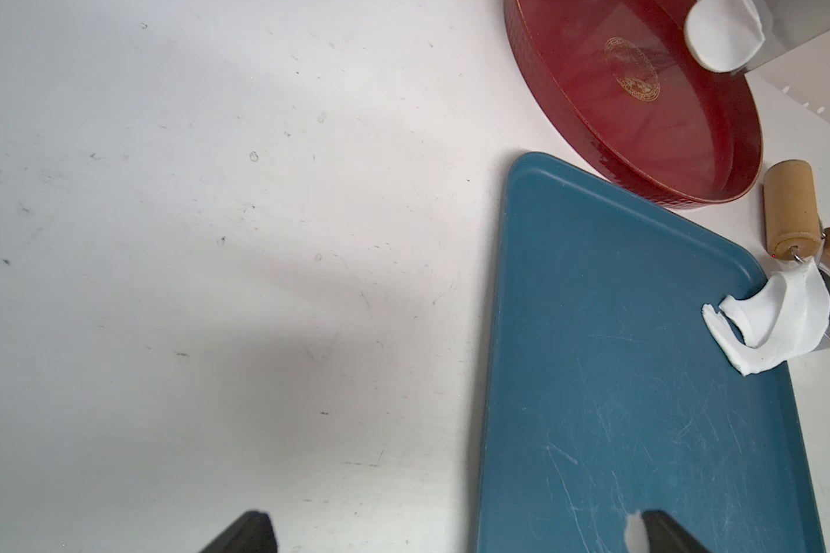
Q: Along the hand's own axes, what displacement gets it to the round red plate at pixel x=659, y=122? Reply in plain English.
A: Looks like 7.6 in to the right, 2.5 in up and 13.6 in forward.
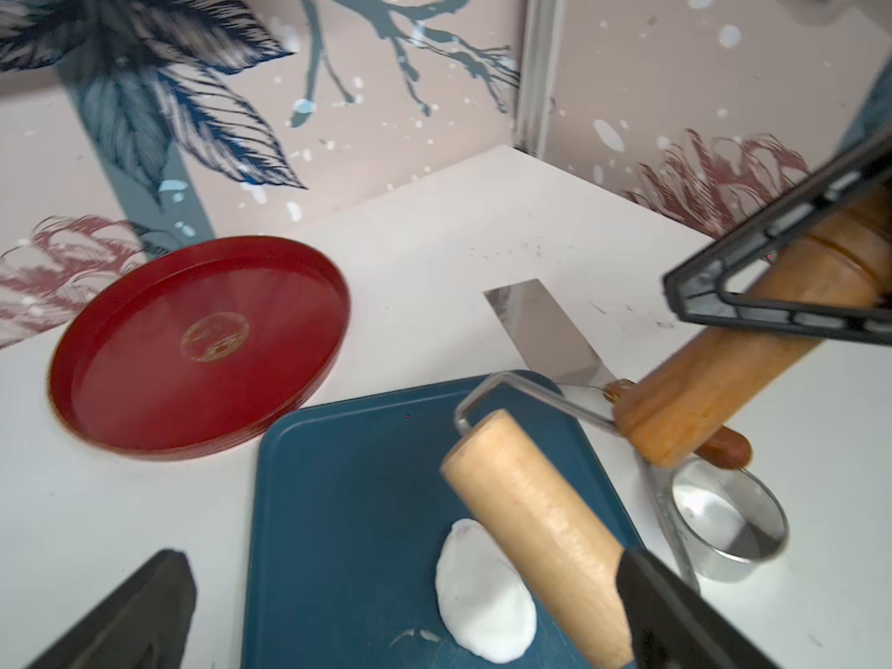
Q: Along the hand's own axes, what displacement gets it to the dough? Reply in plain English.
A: Looks like 1.9 in to the right, 7.6 in down and 4.5 in forward.
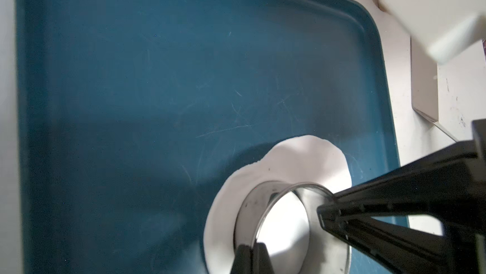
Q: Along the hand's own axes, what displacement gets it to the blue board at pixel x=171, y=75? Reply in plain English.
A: Looks like 1.9 in to the left, 2.8 in up and 2.0 in forward.
